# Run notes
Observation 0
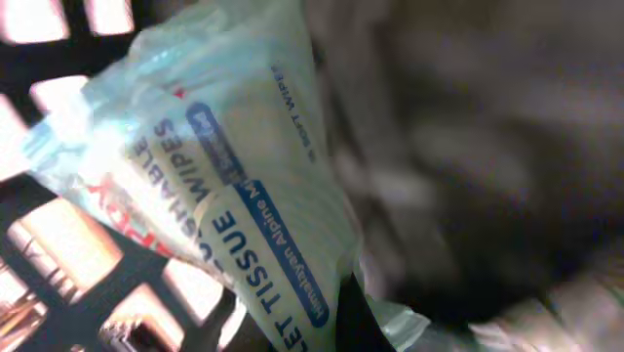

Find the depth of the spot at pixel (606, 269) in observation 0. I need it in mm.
102 millimetres
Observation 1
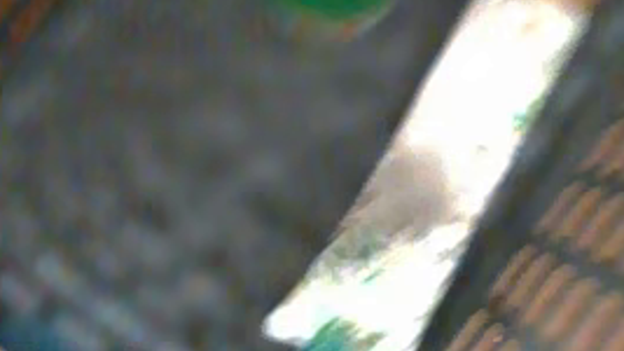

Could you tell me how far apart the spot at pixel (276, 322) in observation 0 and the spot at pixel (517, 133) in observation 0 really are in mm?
90 millimetres
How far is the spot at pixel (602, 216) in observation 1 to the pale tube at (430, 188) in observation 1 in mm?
74 millimetres
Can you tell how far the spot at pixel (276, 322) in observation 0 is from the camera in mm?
64 millimetres
